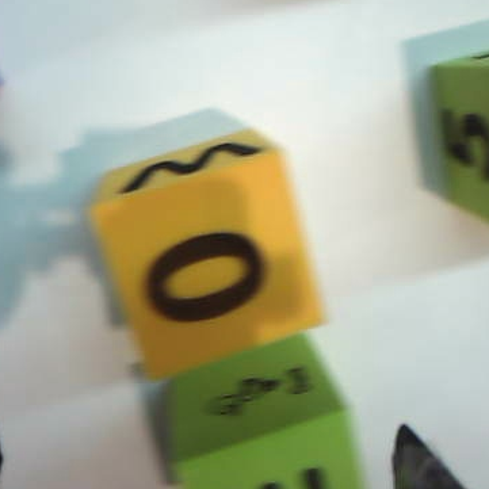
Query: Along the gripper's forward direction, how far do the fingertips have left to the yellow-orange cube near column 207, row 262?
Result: around 2.5 inches
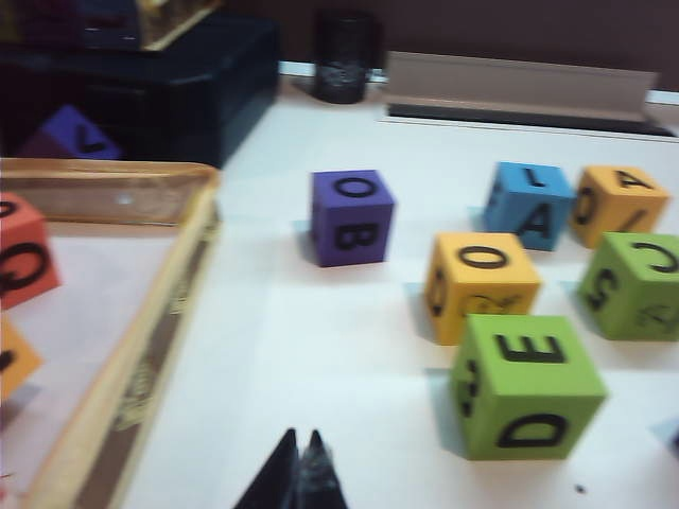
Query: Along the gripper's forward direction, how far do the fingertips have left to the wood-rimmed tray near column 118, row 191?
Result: around 10.4 inches
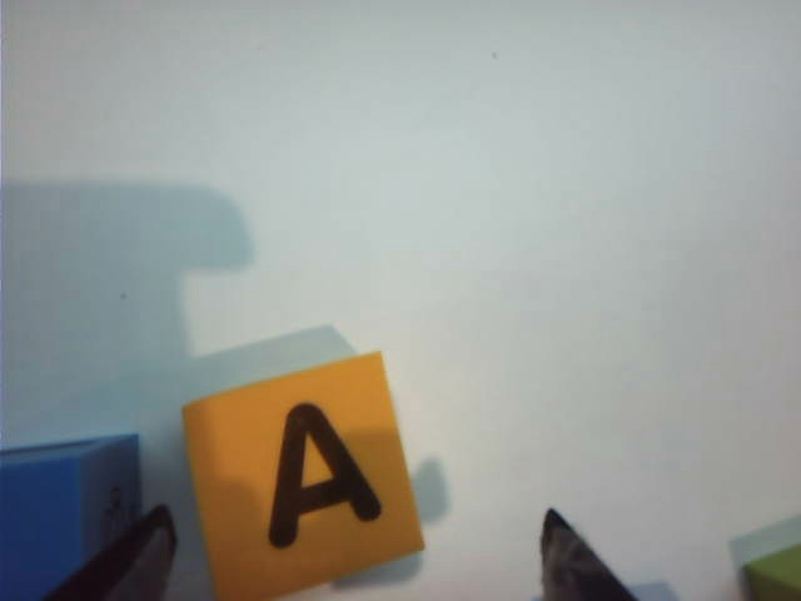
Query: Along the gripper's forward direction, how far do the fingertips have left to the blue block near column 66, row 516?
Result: around 0.8 inches
